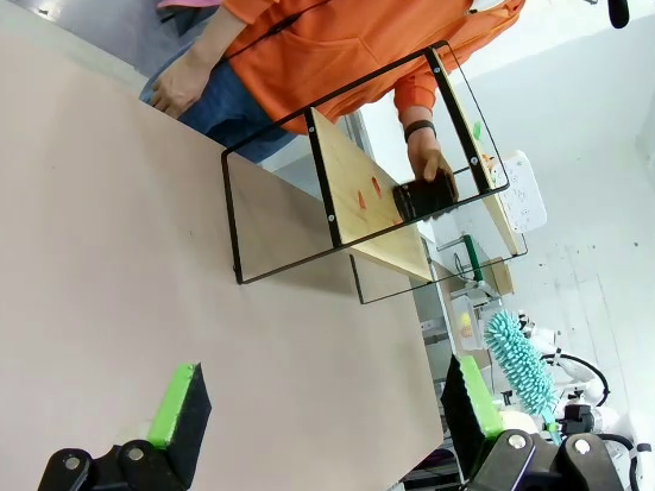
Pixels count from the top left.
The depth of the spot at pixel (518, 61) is 7.2 feet.
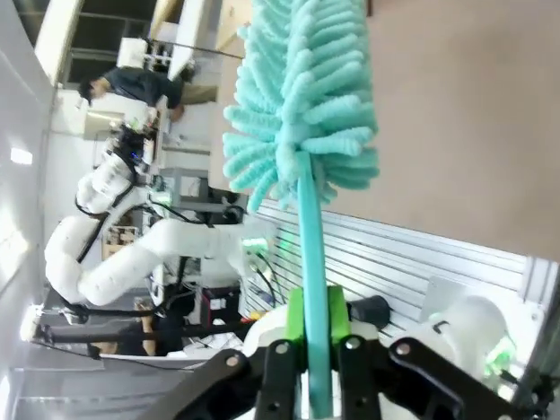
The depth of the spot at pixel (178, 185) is 7.7 feet.
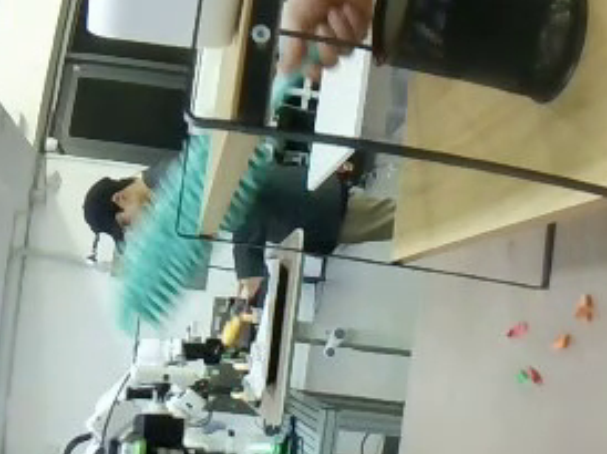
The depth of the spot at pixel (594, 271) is 2.1 feet.
